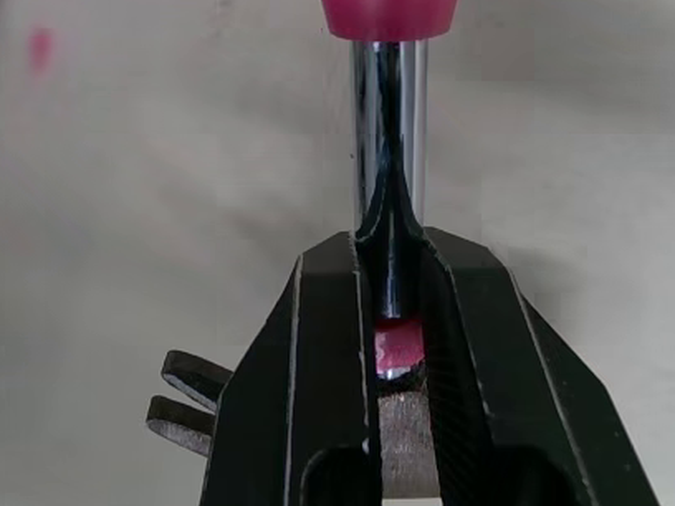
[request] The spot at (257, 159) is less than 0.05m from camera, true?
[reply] No.
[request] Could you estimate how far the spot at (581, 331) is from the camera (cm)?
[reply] 12.5cm.
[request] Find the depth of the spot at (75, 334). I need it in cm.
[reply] 14.6cm.
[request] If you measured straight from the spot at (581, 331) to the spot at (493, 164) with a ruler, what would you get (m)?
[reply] 0.036m.
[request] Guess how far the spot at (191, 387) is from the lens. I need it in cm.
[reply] 11.8cm.
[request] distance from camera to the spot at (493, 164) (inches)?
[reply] 4.7in.
